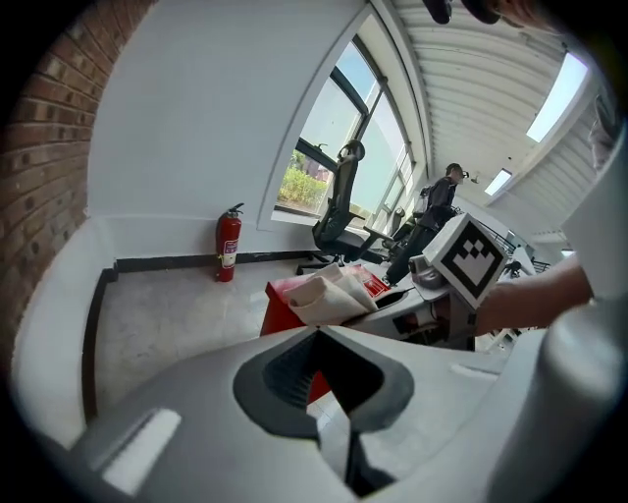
In the depth comparison of the point at (x=392, y=206) and the point at (x=246, y=143), the closer one is the point at (x=246, y=143).
The distance from the camera to the point at (x=392, y=193) is 3117 millimetres.
From the look of it, the point at (x=355, y=325) is 152 millimetres from the camera.
The point at (x=396, y=161) has a depth from the camera of 2552 millimetres.
